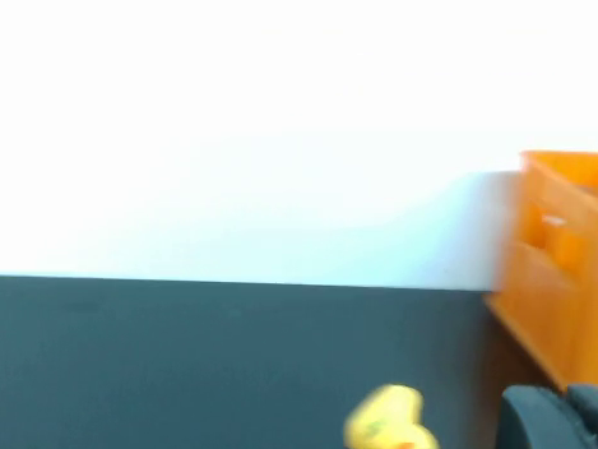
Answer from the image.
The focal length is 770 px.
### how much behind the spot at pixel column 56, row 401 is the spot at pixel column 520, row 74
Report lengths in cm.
Approximately 14.2 centimeters

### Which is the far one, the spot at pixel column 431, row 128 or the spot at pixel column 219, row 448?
The spot at pixel column 431, row 128

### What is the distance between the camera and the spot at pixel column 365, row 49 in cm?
Approximately 58.4 centimeters

